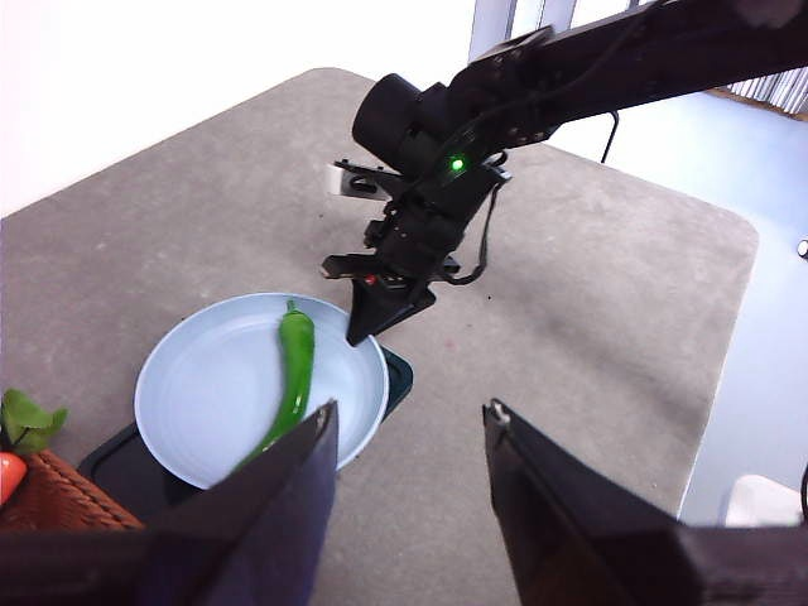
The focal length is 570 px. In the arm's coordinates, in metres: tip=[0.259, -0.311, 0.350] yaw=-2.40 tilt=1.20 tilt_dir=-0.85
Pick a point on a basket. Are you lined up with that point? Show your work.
Basket: at (57, 499)
Going straight down, the gripper lands: below the image
Gap right in the image ≈ -0.233 m
Gap up in the image ≈ 0.127 m
Image right, in the arm's axes = (cos(yaw), sin(yaw)) = (cos(-2.40), sin(-2.40)) = (-0.737, -0.675)
Image up, in the arm's axes = (-sin(yaw), cos(yaw)) = (0.675, -0.737)
Move = gap right × image right + gap up × image up = -0.233 × (-0.737, -0.675) + 0.127 × (0.675, -0.737) = (0.257, 0.064) m
Target = tip + move = (0.259, -0.311) + (0.257, 0.064) = (0.516, -0.247) m
Length of the move = √(0.257² + 0.064²) = 0.265 m
Lined up (within 0.02 m)? 0.265 ≥ 0.02, so no
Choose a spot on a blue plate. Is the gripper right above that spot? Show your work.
Blue plate: at (203, 380)
Going straight down, the gripper lands: below the image
Gap right in the image ≈ -0.172 m
Gap up in the image ≈ 0.256 m
Image right, in the arm's axes = (cos(yaw), sin(yaw)) = (cos(-2.40), sin(-2.40)) = (-0.737, -0.675)
Image up, in the arm's axes = (-sin(yaw), cos(yaw)) = (0.675, -0.737)
Move = gap right × image right + gap up × image up = -0.172 × (-0.737, -0.675) + 0.256 × (0.675, -0.737) = (0.300, -0.073) m
Target = tip + move = (0.259, -0.311) + (0.300, -0.073) = (0.559, -0.384) m
Length of the move = √(0.300² + (-0.073)²) = 0.309 m
Lined up (within 0.02 m)? 0.309 ≥ 0.02, so no
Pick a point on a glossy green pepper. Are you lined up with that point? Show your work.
Glossy green pepper: at (292, 374)
Going straight down, the gripper lands: below the image
Gap right in the image ≈ -0.093 m
Gap up in the image ≈ 0.259 m
Image right, in the arm's axes = (cos(yaw), sin(yaw)) = (cos(-2.40), sin(-2.40)) = (-0.737, -0.675)
Image up, in the arm's axes = (-sin(yaw), cos(yaw)) = (0.675, -0.737)
Move = gap right × image right + gap up × image up = -0.093 × (-0.737, -0.675) + 0.259 × (0.675, -0.737) = (0.243, -0.128) m
Target = tip + move = (0.259, -0.311) + (0.243, -0.128) = (0.502, -0.439) m
Length of the move = √(0.243² + (-0.128)²) = 0.275 m
Lined up (within 0.02 m)? 0.275 ≥ 0.02, so no
